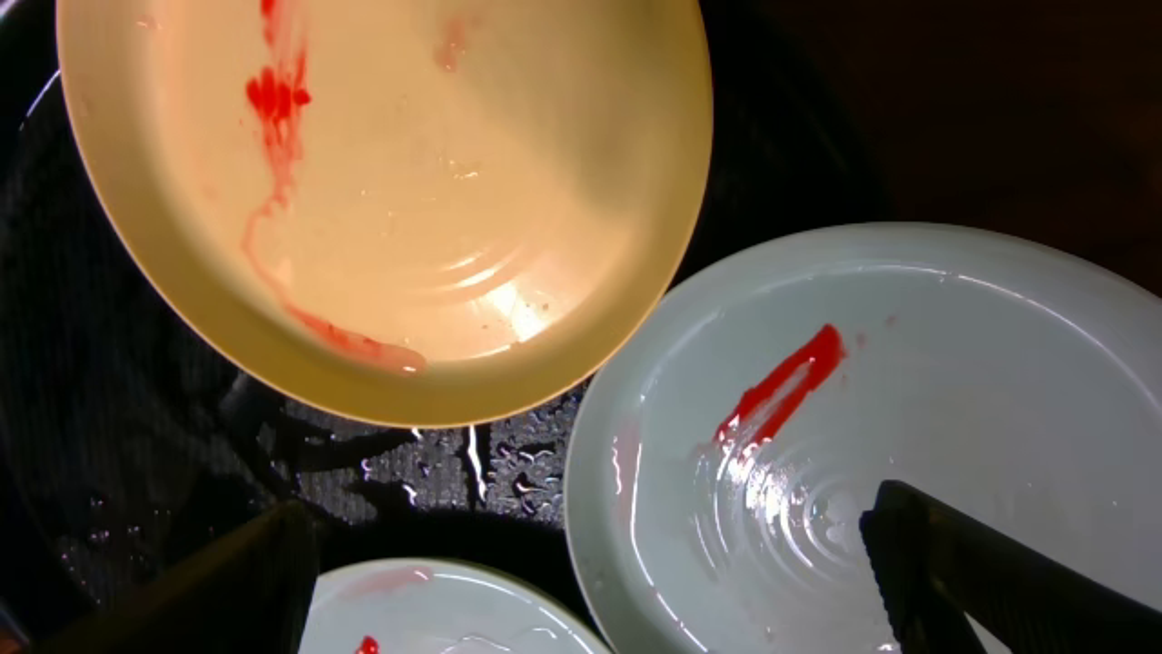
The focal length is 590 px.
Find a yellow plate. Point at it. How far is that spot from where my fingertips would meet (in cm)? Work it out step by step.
Where the fingertips would meet: at (574, 541), depth ≈ 9.5 cm
Yellow plate: at (393, 173), depth ≈ 18.4 cm
Forward = object depth - fingertip depth = 18.4 - 9.5 = 8.9 cm
Right of the fingertips ≈ -5.7 cm
Down from the fingertips ≈ -8.2 cm
Total distance = √(forward² + right² + down²) = √(8.9² + (-5.7)² + (-8.2)²) = 13.4 cm
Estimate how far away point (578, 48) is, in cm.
16.2
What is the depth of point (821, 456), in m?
0.19
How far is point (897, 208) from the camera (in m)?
0.18
